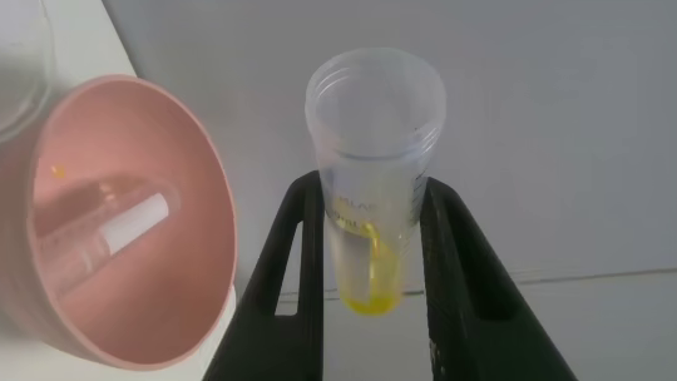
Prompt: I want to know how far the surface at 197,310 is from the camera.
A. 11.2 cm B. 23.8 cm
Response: B

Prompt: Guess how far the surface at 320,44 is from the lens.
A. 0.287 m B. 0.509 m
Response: A

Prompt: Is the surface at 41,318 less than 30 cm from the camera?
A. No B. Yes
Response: B

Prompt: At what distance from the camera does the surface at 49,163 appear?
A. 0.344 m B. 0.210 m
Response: B

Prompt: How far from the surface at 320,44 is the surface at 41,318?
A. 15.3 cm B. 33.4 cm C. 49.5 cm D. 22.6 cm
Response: D

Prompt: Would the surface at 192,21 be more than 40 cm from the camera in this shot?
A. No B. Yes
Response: A

